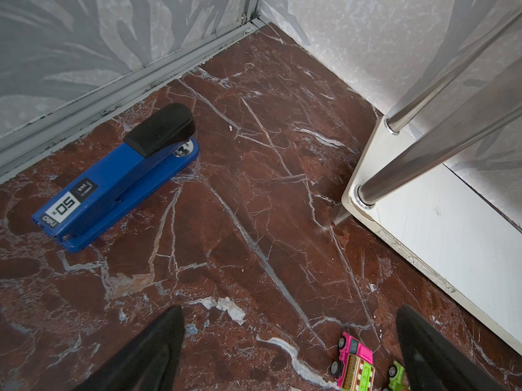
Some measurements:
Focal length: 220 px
Input: Tapping the pink-and-green car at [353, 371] on its left side as the camera sees it: will that move the pink-and-green car away from the blue stapler?
Output: yes
Input: To reach the blue stapler starting at the pink-and-green car, which would be the wrong way to move in the image, right or left?
Output: right
